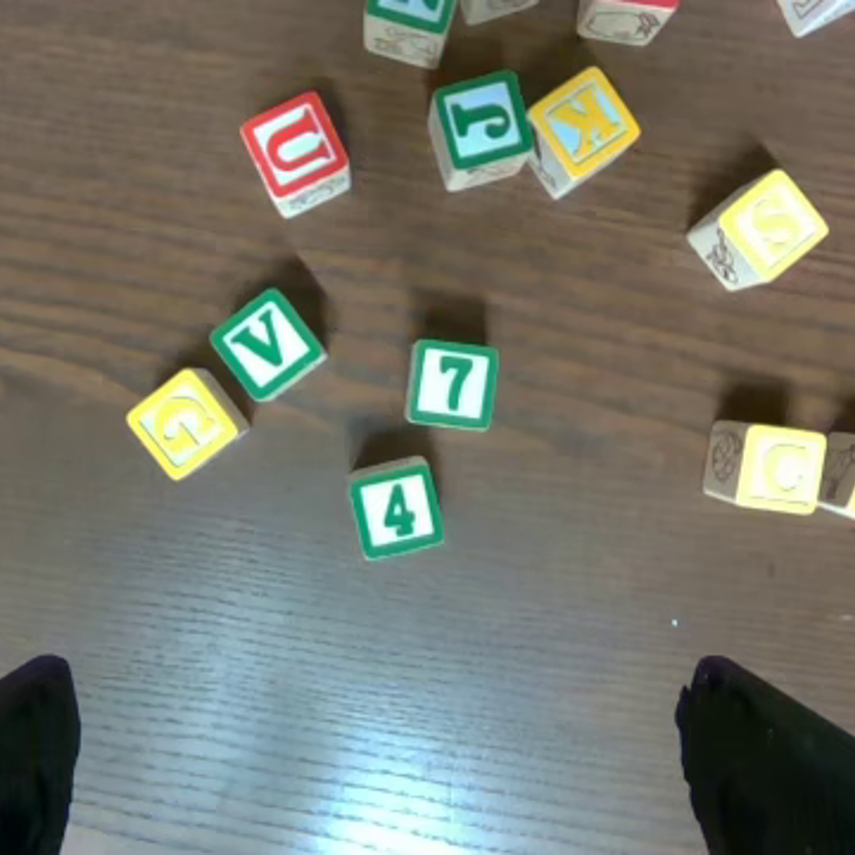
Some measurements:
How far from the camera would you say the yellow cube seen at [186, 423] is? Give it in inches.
Roughly 11 inches.
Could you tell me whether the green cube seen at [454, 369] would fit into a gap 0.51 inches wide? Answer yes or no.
No.
